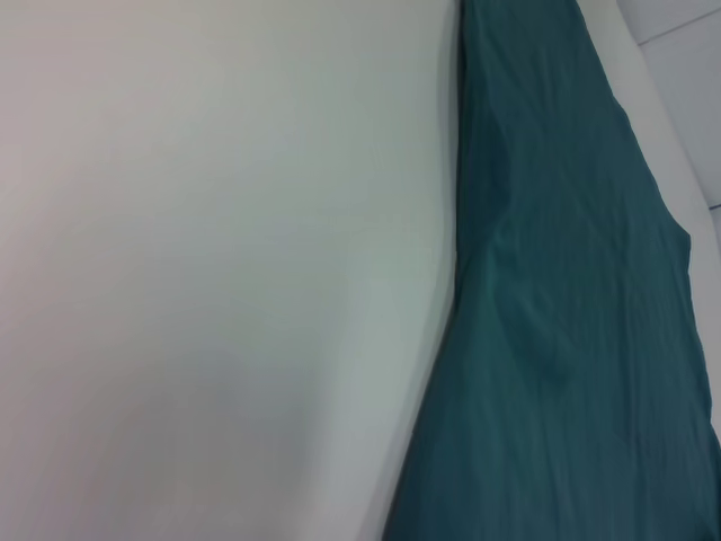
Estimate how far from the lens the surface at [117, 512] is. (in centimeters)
Close to 14.2 centimeters.
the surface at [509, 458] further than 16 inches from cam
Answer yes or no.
No
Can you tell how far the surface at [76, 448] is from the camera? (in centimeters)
13.8 centimeters, roughly.
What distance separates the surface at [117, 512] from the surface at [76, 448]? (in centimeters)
Close to 1.6 centimeters.
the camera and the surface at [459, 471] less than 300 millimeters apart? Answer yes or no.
Yes
